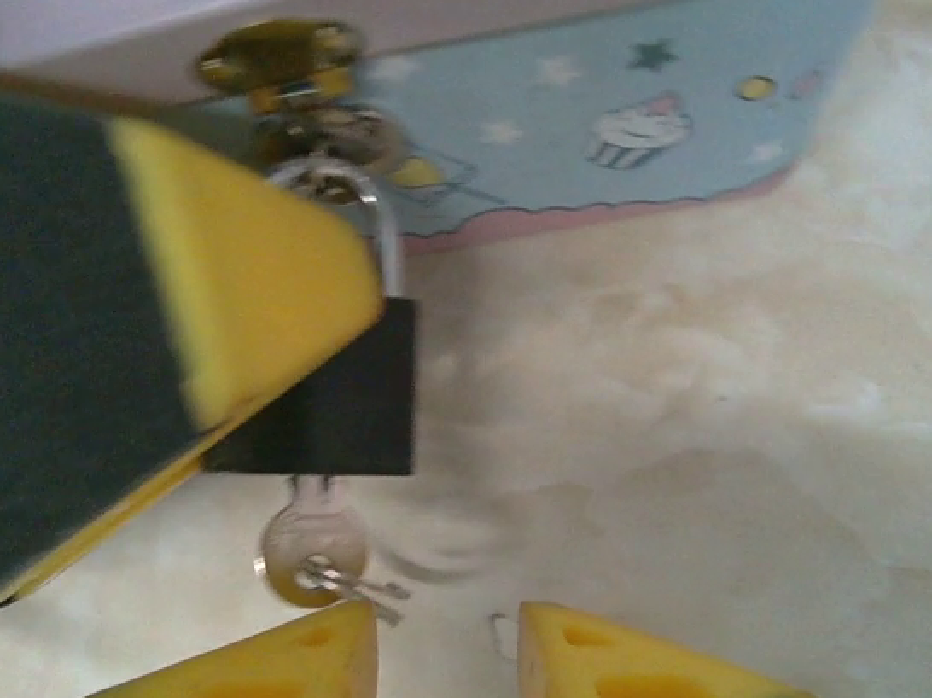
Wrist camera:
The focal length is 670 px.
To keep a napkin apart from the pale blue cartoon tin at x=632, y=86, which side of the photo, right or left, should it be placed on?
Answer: left
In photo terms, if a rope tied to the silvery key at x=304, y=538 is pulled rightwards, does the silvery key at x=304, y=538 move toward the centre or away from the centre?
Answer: toward the centre
